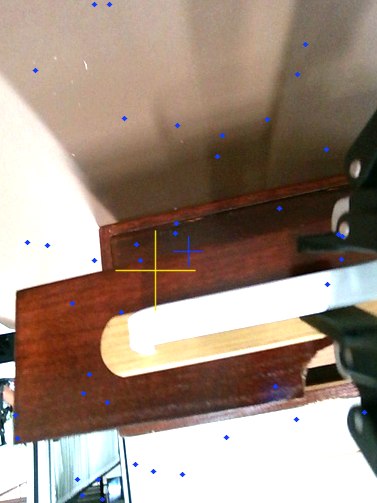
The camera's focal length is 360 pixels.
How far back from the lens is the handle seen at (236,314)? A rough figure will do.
~13 cm
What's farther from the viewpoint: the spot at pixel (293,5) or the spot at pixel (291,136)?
the spot at pixel (291,136)
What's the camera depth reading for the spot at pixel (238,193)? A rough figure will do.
~35 cm
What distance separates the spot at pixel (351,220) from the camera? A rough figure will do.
~11 cm
